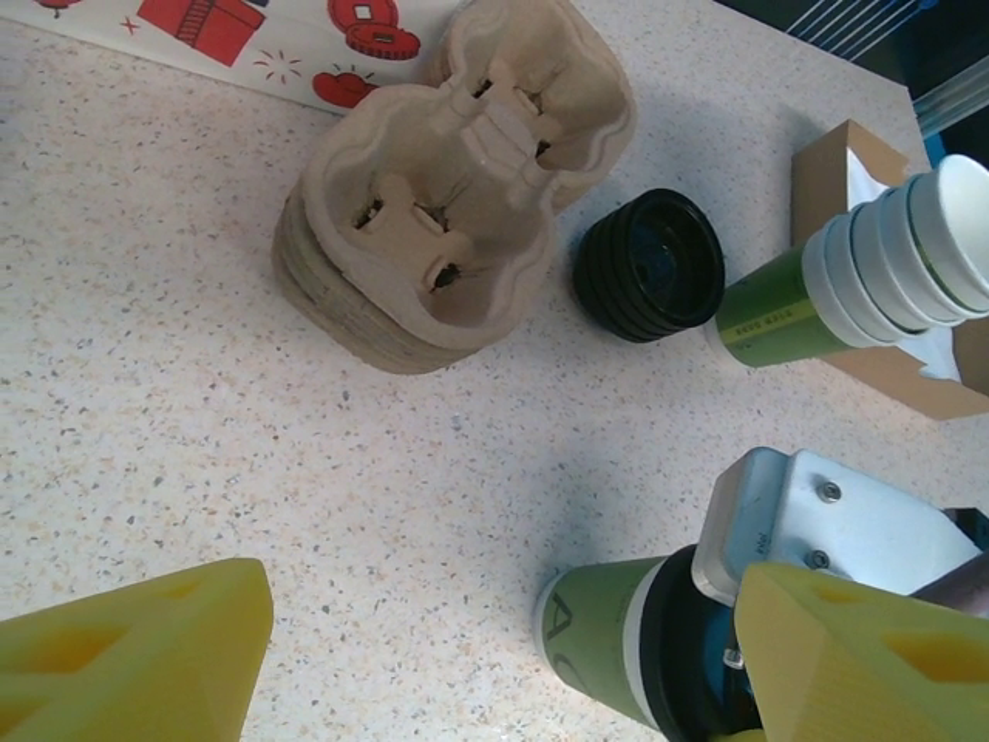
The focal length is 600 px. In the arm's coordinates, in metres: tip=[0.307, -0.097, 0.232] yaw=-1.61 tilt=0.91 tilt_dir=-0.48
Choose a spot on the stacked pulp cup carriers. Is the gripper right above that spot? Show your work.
Stacked pulp cup carriers: at (448, 186)
Spot straight below the gripper: (276, 576)
Gap right in the image ~ 0.045 m
Gap up in the image ~ 0.176 m
Image right, in the arm's axes = (cos(yaw), sin(yaw)) = (cos(-1.61), sin(-1.61)) = (-0.039, -0.999)
Image up, in the arm's axes = (-sin(yaw), cos(yaw)) = (0.999, -0.039)
Move = gap right * image right + gap up * image up = 0.045 * (-0.039, -0.999) + 0.176 * (0.999, -0.039) = (0.174, -0.052) m
Goal = tip + move = (0.307, -0.097) + (0.174, -0.052) = (0.481, -0.149) m
Distance to move = sqrt(0.174**2 + (-0.052)**2) = 0.182 m
Lined up (within 0.02 m)? 0.182 >= 0.02, so no
